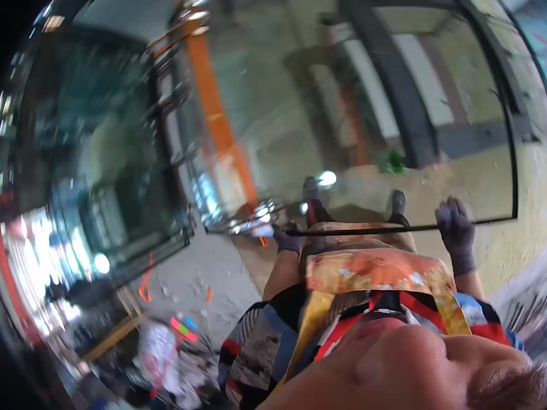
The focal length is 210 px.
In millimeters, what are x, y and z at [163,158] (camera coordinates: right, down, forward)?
(-737, -299, 1231)

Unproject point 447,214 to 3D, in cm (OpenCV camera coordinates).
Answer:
(39.8, 2.5, 36.2)

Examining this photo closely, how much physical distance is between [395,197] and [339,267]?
1020 mm

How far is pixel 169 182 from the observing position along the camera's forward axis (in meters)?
1.301

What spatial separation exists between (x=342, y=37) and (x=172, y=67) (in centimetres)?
108.6

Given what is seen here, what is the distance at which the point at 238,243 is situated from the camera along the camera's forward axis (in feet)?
4.603

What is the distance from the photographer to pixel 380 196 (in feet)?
3.692

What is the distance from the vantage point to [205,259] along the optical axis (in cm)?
146.7

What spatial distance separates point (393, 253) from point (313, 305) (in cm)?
12.7

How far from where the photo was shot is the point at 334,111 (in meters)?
1.144

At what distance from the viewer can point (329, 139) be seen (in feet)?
3.977

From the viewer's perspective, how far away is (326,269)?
9.74 inches

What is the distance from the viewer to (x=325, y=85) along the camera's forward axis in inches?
43.52

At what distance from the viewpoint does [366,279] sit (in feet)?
0.697

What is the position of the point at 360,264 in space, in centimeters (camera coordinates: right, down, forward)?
(10.7, 7.5, 23.9)

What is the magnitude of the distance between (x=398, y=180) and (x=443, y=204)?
802mm
